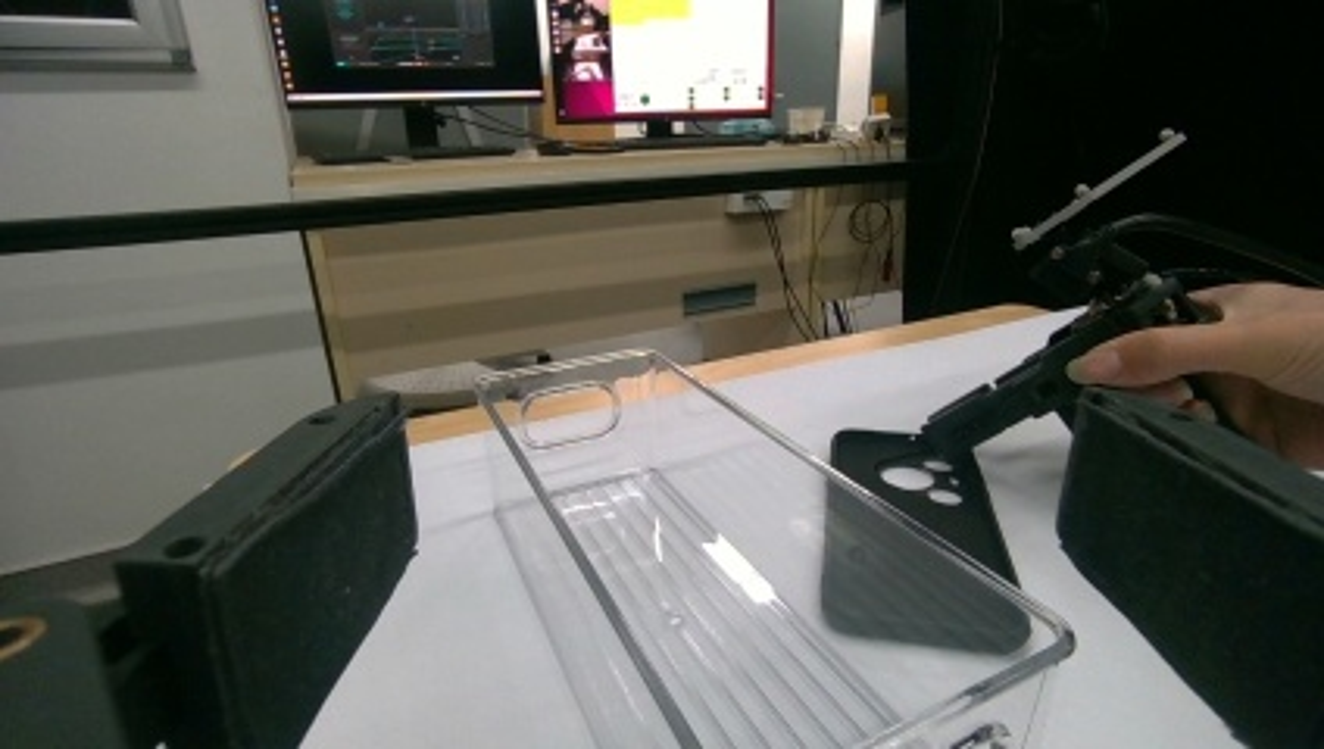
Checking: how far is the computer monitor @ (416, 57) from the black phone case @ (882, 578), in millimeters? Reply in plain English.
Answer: Straight-line distance, the computer monitor @ (416, 57) to the black phone case @ (882, 578): 1759 millimetres.
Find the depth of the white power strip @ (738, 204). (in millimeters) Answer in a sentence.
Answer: The camera's distance to the white power strip @ (738, 204) comes out to 1658 millimetres.
